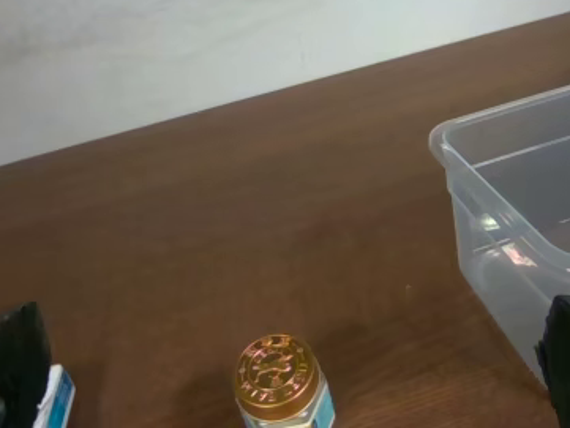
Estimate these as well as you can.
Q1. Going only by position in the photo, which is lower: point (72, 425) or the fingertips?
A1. point (72, 425)

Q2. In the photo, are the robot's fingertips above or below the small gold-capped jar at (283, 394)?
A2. above

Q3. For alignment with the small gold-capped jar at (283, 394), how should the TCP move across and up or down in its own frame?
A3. left: 0.7 centimeters and down: 11.8 centimeters

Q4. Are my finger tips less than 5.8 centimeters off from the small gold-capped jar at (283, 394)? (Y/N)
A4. N

